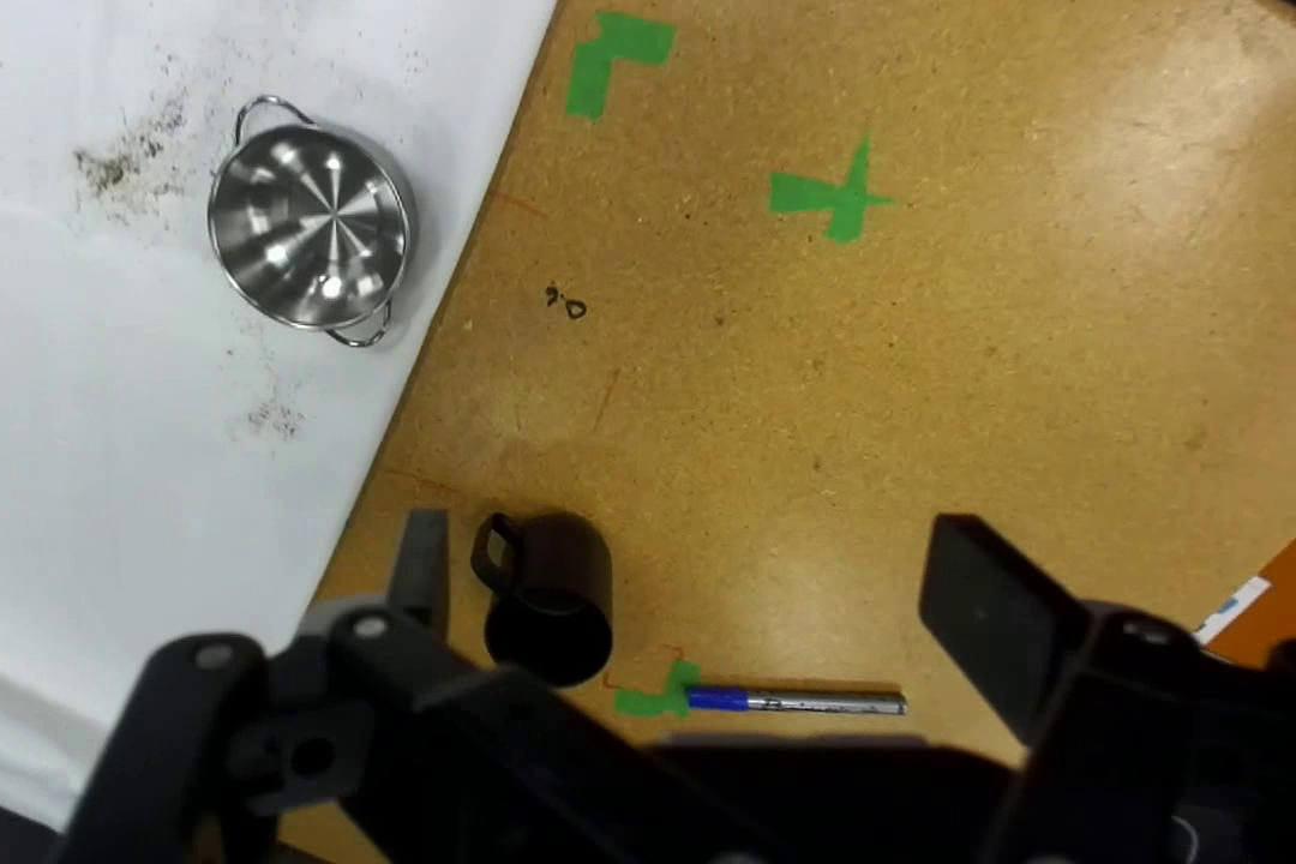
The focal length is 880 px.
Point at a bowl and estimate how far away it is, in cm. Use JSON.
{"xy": [312, 228], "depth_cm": 52.0}
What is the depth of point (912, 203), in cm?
52.6
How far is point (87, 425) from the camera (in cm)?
63.3
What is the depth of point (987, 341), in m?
0.558
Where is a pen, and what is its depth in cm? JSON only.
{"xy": [816, 702], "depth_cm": 67.8}
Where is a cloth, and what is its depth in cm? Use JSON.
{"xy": [1, 360], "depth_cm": 61.7}
